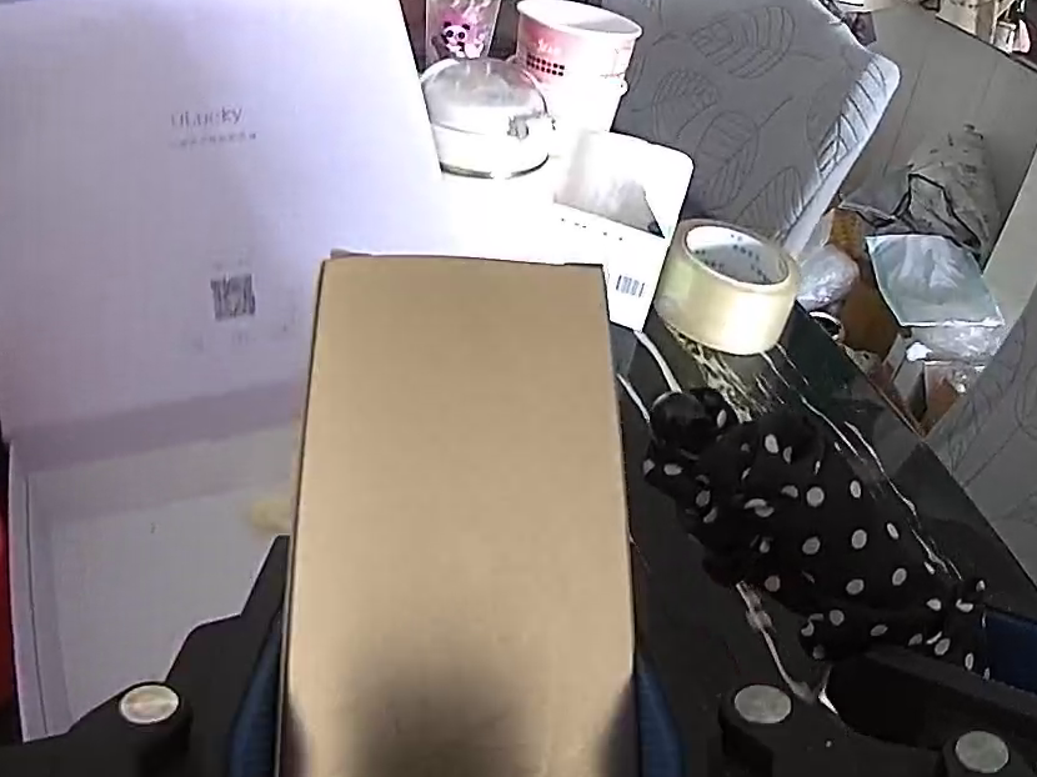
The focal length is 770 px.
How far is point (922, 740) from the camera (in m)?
0.099
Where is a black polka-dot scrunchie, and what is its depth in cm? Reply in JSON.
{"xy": [786, 520], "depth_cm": 11.7}
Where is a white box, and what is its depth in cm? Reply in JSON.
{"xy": [203, 103], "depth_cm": 34.0}
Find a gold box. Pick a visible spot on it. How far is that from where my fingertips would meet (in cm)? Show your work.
Where the fingertips would meet: at (444, 558), depth ~ 13.1 cm
Gold box: at (460, 723), depth ~ 8.4 cm
Ahead = object depth - fingertip depth = 8.4 - 13.1 = -4.7 cm
Right of the fingertips ~ 0.2 cm
Down from the fingertips ~ 0.9 cm
Straight-line distance = sqrt(ahead**2 + right**2 + down**2) = sqrt((-4.7)**2 + 0.2**2 + 0.9**2) = 4.8 cm
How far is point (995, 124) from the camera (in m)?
1.685
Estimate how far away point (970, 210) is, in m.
1.633
